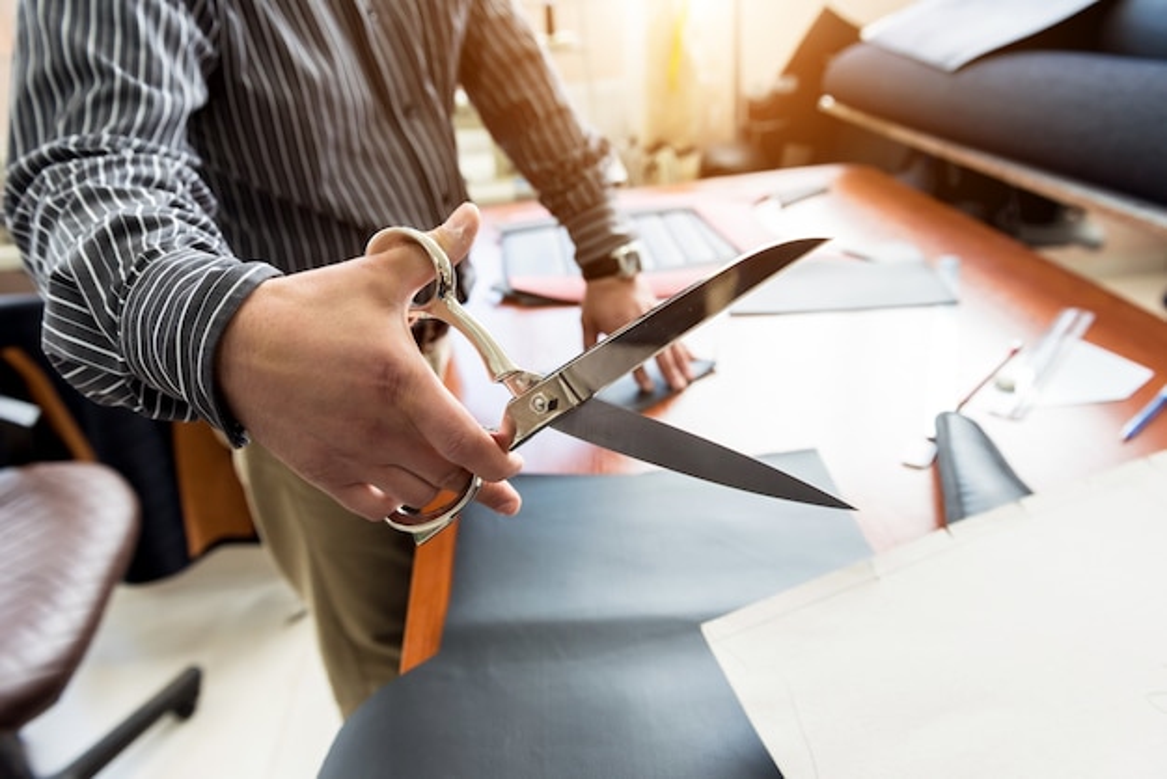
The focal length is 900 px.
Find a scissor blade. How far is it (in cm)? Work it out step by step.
Pixel: (683, 453)
Opposite edges: (556, 420), (847, 505)
Size in pixels = √((847 - 556)² + (505 - 420)²) = 303 px
Physical size ≈ 14.7 cm
Depth = focal length · physical size / size in pixels = 900 · 14.7 / 303 = 43.7 cm
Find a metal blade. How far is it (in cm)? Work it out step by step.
Pixel: (645, 340)
Opposite edges: (515, 422), (824, 239)
Size in pixels = √((824 - 515)² + (422 - 239)²) = 359 px
Physical size ≈ 16.8 cm
Depth = focal length · physical size / size in pixels = 900 · 16.8 / 359 = 42.1 cm
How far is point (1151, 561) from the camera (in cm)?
41.4
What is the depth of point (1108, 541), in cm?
42.8
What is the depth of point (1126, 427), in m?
0.567
